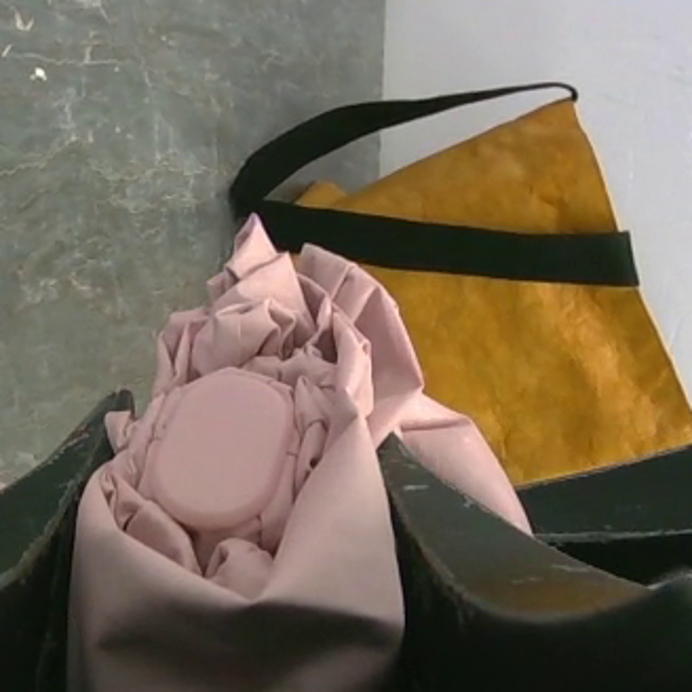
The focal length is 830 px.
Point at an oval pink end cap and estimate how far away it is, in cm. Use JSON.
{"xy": [220, 456], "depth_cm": 10.4}
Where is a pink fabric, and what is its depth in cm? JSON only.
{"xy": [233, 646], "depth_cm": 8.5}
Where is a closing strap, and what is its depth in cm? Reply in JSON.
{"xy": [589, 258], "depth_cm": 45.9}
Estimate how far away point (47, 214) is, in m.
0.407
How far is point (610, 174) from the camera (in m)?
0.791
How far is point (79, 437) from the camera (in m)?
0.124
